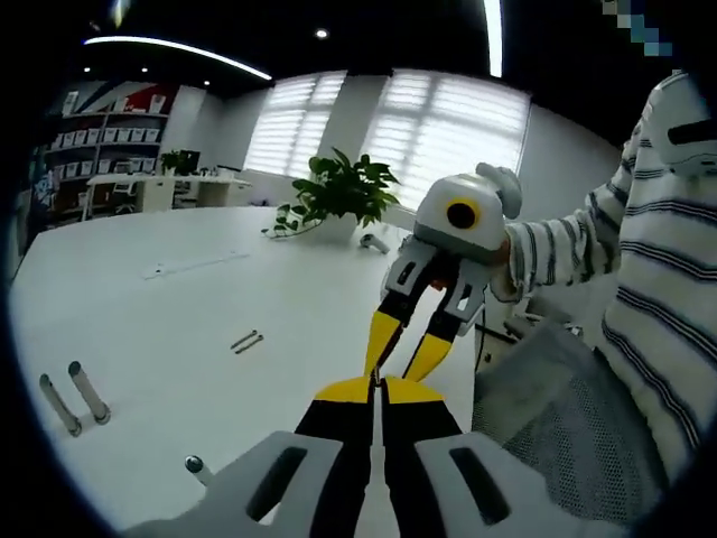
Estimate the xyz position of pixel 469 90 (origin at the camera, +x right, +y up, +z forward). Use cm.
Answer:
(109.3, 208.0, 192.3)

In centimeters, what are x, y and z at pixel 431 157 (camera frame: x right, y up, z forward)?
(62.7, 124.8, 227.6)

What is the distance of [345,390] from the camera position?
0.09 m

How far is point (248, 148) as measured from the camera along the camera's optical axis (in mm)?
3394

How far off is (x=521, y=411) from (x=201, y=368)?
0.40 meters

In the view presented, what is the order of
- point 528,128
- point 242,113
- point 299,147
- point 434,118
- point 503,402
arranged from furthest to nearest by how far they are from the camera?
1. point 242,113
2. point 299,147
3. point 434,118
4. point 528,128
5. point 503,402

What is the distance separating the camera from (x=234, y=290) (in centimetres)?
38.1

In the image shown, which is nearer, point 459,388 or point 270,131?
point 459,388

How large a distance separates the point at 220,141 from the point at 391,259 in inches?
203.54

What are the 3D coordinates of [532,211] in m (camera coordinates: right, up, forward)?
(1.567, 0.620, 1.902)

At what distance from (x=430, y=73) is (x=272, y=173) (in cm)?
267.6

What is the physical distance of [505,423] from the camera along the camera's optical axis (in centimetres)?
23.5

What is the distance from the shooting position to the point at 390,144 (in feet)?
7.96

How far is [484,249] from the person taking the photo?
7.00 inches

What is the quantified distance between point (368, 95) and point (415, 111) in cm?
67.7

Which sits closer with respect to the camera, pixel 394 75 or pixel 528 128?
pixel 528 128

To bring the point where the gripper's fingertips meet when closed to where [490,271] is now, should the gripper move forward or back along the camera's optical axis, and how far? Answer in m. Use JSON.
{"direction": "forward", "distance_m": 0.074}

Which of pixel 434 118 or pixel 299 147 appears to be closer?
pixel 434 118

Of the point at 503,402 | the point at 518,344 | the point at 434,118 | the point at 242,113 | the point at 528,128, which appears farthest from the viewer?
the point at 242,113

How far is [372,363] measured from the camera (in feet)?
0.50

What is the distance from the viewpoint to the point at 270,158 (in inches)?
126.52

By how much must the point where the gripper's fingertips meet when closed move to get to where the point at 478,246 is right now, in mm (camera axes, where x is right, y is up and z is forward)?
(82, 81, 62)

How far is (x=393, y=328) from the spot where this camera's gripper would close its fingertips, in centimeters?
5.5

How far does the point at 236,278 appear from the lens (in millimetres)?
423

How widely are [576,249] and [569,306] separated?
2.18m

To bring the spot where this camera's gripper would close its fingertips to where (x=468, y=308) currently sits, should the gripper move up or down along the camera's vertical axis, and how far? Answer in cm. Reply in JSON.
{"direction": "up", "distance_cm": 3.2}

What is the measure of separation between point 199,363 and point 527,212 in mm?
2533
